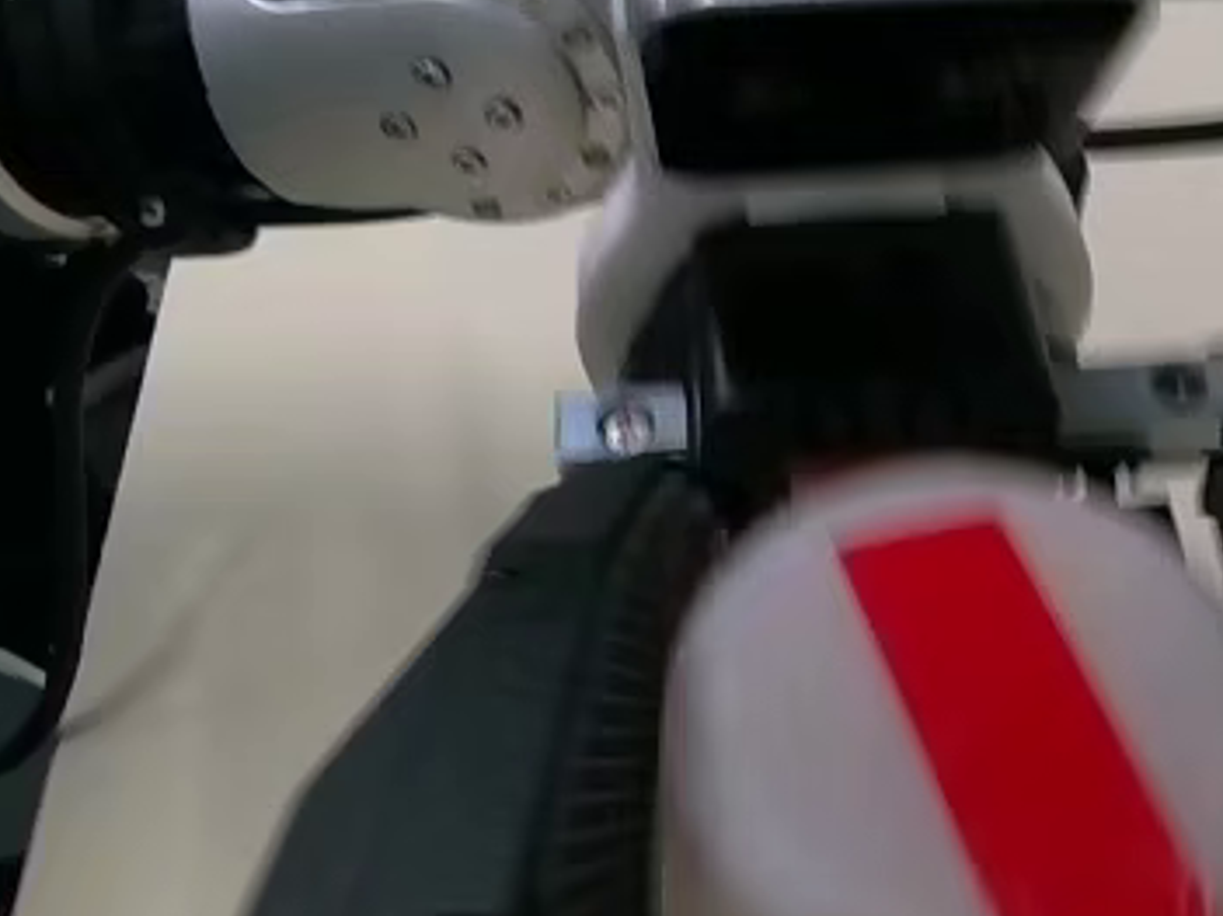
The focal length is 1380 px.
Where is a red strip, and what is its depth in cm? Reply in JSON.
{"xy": [1099, 903], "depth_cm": 7.2}
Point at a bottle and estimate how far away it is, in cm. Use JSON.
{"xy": [977, 788], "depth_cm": 7.6}
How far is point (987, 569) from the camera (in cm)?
8.6
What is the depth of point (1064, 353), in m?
0.151
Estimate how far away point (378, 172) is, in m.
0.223
